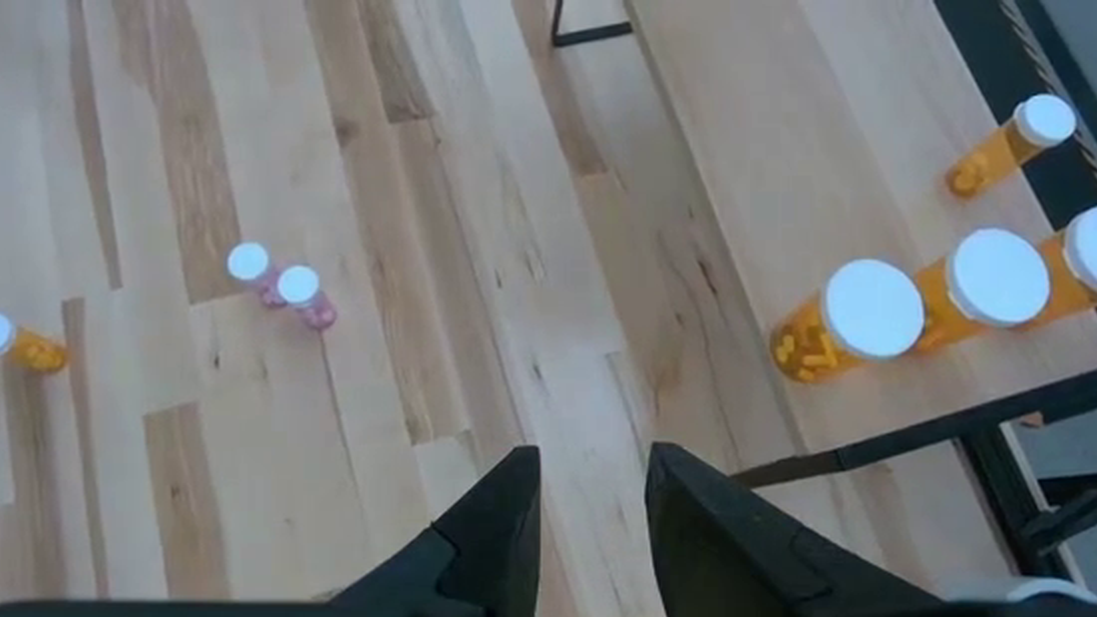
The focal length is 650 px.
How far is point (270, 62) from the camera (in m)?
0.54
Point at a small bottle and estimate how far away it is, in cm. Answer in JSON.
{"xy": [856, 322], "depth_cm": 28.0}
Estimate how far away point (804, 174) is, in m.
0.37
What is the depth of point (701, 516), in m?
0.08
